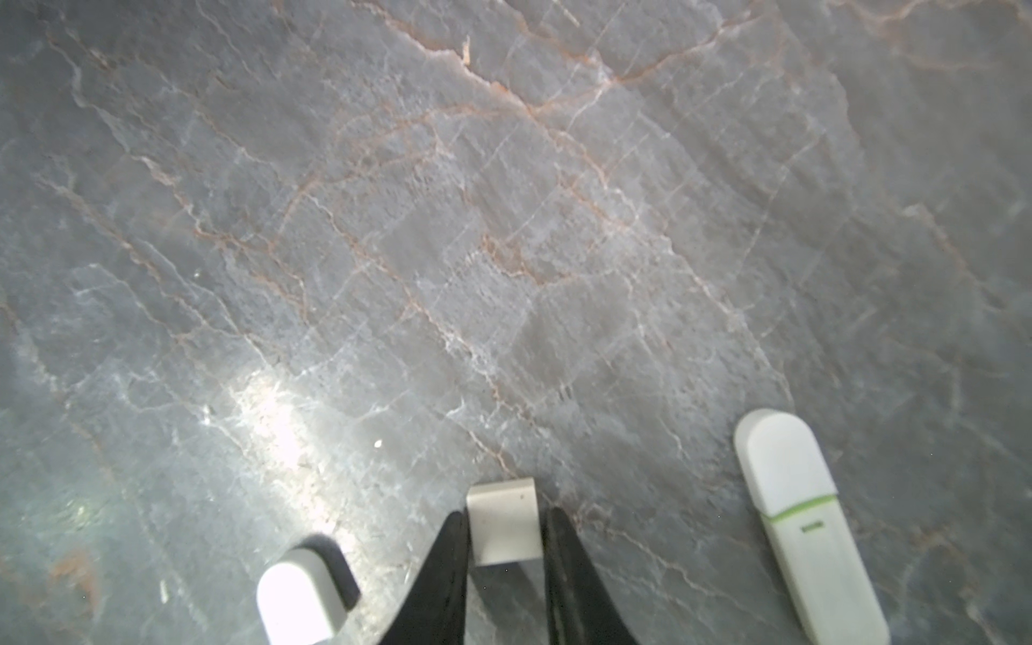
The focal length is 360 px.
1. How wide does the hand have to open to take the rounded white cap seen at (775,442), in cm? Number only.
1.8
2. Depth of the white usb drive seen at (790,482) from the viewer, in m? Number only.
0.087
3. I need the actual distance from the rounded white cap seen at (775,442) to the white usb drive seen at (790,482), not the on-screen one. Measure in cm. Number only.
0.9
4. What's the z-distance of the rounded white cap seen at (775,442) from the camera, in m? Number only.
0.088
